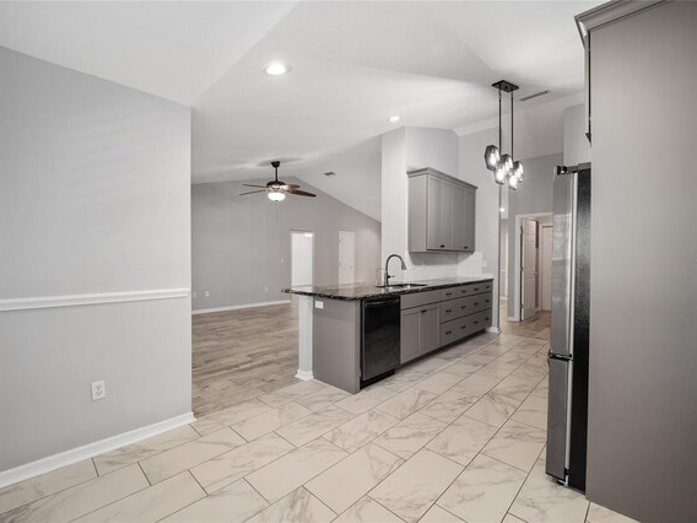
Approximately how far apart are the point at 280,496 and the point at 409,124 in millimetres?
4227

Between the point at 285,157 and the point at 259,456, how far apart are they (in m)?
4.42

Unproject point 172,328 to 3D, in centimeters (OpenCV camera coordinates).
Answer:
(-135, 51, 254)

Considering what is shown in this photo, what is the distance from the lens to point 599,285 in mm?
1639

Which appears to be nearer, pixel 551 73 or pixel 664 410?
pixel 664 410

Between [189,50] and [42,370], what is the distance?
2.15 meters

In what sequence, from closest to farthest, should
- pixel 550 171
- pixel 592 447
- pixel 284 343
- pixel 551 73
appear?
pixel 592 447 < pixel 551 73 < pixel 284 343 < pixel 550 171

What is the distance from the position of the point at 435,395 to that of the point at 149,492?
2237mm

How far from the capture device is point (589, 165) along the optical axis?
5.72 ft

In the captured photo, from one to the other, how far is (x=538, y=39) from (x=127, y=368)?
12.7ft

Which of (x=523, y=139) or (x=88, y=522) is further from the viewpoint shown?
(x=523, y=139)

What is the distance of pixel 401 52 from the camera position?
2488mm

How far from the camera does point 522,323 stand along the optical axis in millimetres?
6381

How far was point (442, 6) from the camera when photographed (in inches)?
80.8

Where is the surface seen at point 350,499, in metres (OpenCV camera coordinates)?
(0.01, 1.24, 1.73)

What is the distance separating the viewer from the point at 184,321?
2.61 m

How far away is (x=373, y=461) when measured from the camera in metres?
2.06

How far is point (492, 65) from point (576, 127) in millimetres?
2022

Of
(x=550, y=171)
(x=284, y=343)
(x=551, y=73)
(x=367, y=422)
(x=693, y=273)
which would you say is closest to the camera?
(x=693, y=273)

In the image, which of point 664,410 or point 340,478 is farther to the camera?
point 340,478

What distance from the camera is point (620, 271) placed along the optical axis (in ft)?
5.18

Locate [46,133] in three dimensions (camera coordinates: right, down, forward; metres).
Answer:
(-1.83, -0.77, 2.00)

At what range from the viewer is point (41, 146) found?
1985 mm
